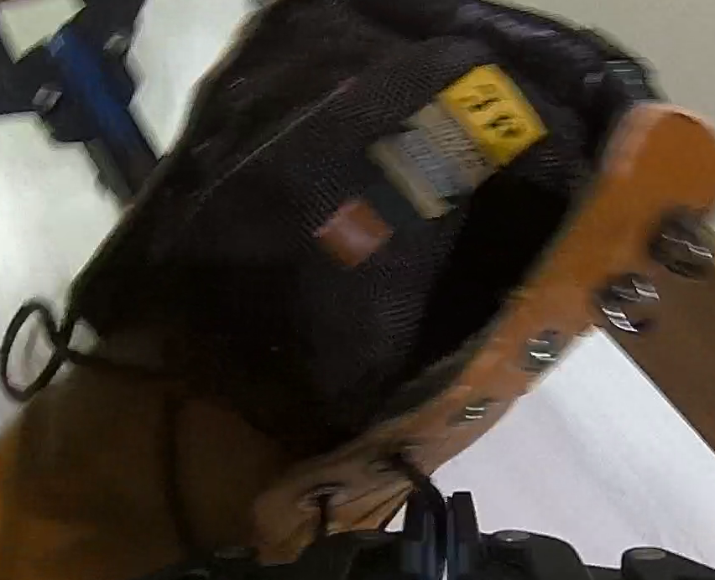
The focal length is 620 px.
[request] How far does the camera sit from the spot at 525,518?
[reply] Roughly 27.2cm
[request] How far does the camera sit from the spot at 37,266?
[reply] Roughly 28.5cm
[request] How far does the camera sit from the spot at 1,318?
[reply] Roughly 26.4cm
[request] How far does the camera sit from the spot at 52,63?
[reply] Roughly 19.7cm
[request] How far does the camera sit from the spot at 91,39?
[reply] Roughly 20.7cm
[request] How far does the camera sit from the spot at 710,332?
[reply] Roughly 144.0cm
